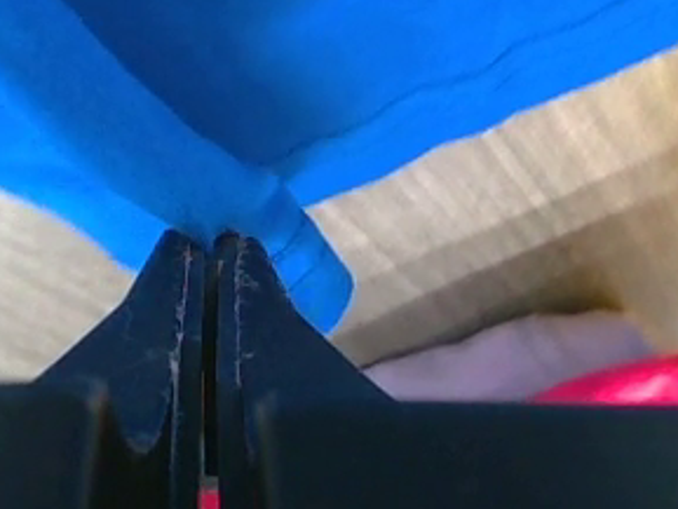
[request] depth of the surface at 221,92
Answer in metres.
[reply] 0.176 metres
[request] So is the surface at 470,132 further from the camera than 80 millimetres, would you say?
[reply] Yep
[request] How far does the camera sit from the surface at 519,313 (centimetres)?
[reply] 27.1 centimetres
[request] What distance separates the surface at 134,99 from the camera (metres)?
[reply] 0.148 metres
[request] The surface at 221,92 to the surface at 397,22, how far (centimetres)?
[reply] 3.6 centimetres
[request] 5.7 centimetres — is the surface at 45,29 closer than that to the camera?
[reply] Nope
